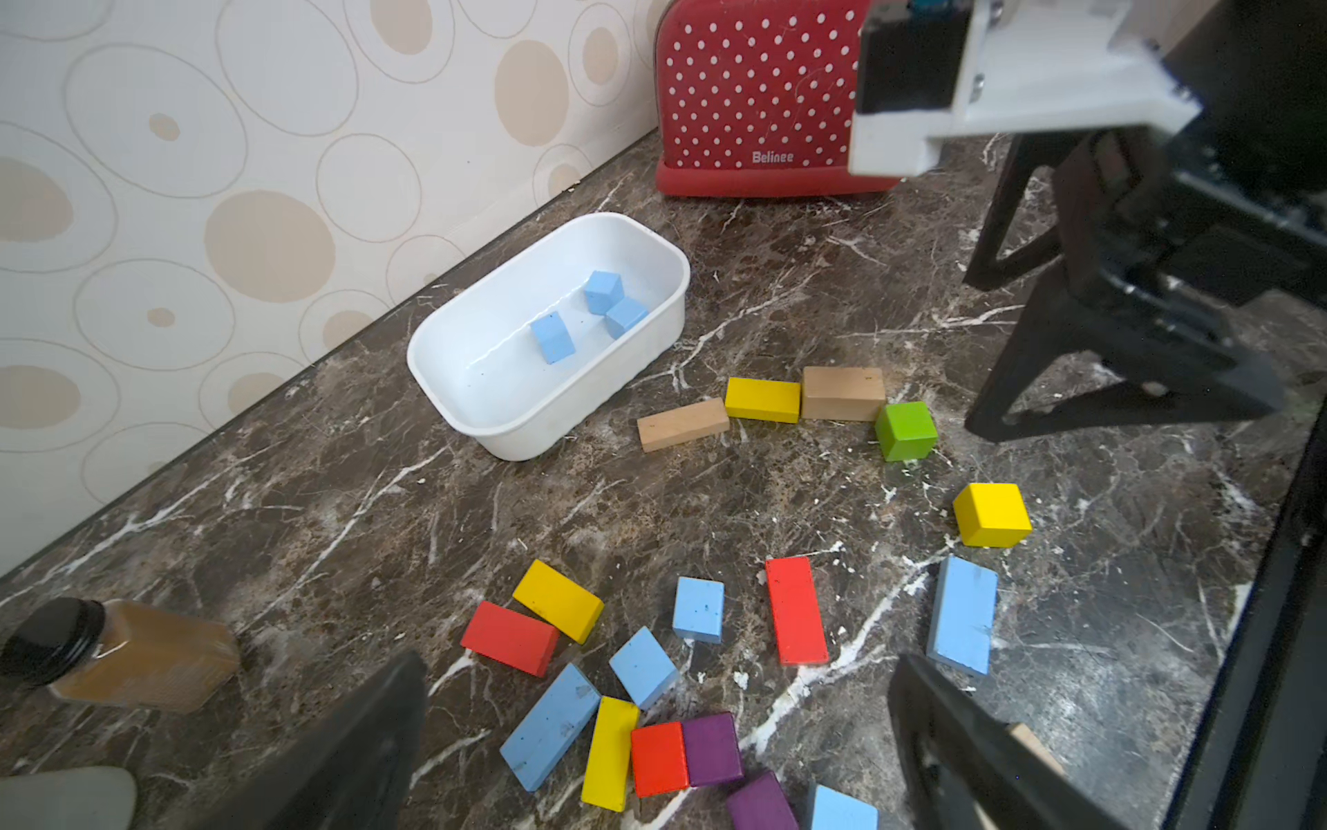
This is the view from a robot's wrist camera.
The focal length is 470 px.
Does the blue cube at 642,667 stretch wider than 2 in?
Nope
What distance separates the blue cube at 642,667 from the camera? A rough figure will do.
0.28 m or so.
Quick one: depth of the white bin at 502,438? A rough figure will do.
0.35 m or so.
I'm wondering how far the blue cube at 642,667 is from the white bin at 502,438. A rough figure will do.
The distance is about 0.18 m.
